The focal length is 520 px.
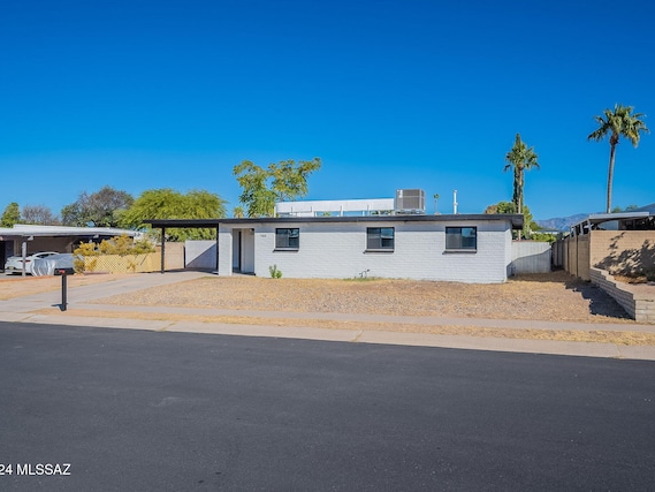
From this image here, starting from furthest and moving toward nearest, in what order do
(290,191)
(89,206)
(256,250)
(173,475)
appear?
(89,206), (290,191), (256,250), (173,475)

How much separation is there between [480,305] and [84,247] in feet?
79.6

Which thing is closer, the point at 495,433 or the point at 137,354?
the point at 495,433

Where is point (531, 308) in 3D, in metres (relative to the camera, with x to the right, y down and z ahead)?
(5.63, 1.72, 14.19)

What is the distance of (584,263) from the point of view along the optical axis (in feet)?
67.8

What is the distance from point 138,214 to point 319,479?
4930cm

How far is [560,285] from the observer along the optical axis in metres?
18.7

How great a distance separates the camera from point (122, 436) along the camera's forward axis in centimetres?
517

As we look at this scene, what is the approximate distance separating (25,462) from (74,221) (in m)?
77.5

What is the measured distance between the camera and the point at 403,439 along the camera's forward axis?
5040 mm

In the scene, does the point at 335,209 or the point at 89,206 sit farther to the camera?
the point at 89,206

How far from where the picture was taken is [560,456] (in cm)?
459

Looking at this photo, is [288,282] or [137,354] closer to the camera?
[137,354]

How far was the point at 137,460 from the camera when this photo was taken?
458cm

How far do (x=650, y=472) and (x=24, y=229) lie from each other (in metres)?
42.4

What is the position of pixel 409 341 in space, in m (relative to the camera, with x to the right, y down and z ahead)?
(1.69, 1.97, 10.63)

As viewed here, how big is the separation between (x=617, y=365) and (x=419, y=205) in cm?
1642

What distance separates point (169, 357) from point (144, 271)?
24323 mm

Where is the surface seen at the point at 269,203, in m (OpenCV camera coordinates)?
(-5.76, -4.27, 52.07)

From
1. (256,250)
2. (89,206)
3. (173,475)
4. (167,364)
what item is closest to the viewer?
(173,475)

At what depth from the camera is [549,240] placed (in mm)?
42492

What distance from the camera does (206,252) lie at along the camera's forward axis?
3512 cm

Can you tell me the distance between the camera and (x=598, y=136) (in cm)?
3972
